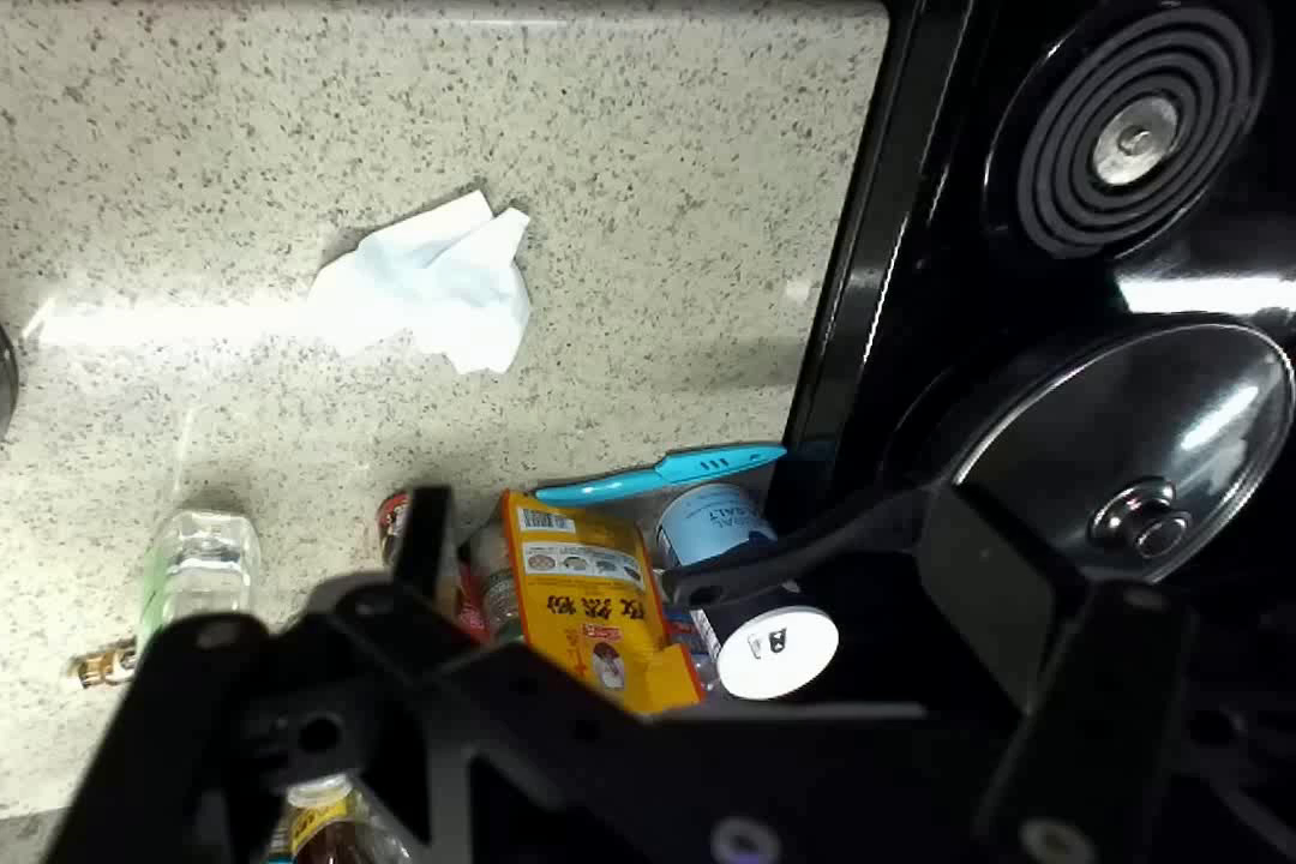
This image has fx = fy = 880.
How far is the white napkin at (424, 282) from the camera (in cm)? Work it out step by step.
True span ≈ 12.4 cm
Opposite edges: (313, 284), (522, 281)
Span in pixels = √((522 - 313)² + (284 - 281)²) = 209 px
Depth = focal length · true span / span in pixels = 880 · 12.4 / 209 = 52.2 cm
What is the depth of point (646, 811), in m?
0.07
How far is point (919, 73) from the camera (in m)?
0.50
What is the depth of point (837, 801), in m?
0.08
